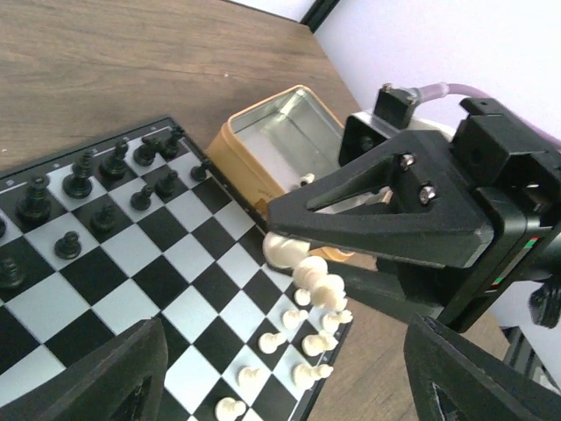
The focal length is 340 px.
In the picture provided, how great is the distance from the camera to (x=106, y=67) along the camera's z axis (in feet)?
1.137

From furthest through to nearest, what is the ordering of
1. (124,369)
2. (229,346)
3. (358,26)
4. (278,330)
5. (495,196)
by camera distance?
1. (358,26)
2. (278,330)
3. (229,346)
4. (495,196)
5. (124,369)

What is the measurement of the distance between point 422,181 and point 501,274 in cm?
4.8

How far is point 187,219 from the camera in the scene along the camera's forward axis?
0.968ft

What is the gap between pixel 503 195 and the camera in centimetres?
12.1

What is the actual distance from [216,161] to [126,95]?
0.114 metres

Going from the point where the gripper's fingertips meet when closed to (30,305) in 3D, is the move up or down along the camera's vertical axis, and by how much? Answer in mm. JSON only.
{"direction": "down", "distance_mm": 20}

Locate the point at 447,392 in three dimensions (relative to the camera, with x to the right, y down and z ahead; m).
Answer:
(0.035, 0.038, 0.072)

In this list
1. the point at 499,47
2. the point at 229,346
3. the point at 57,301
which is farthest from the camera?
the point at 499,47

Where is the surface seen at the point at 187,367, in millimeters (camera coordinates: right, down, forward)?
(-67, 106, 237)

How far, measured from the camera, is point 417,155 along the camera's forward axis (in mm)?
146

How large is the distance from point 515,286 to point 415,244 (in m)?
0.605

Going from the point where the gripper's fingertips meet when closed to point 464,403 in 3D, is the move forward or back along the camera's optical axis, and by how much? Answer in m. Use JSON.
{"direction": "back", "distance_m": 0.029}

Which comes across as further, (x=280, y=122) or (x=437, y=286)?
(x=280, y=122)

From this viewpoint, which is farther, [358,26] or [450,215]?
[358,26]

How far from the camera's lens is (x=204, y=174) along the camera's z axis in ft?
1.059

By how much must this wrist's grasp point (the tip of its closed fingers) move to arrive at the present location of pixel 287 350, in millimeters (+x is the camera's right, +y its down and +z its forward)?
(3, 81, 195)

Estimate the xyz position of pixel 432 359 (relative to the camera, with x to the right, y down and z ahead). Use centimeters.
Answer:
(3.4, 3.3, 7.8)

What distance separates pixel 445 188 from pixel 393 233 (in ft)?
0.092

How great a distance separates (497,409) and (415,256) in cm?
7.5

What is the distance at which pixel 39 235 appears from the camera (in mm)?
222

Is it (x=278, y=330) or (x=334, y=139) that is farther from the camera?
(x=334, y=139)

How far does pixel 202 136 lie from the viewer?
0.378 meters

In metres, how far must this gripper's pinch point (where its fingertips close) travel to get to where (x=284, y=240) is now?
0.050

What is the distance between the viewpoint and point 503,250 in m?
0.122

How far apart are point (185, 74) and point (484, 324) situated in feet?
1.889

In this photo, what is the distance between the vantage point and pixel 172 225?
283mm
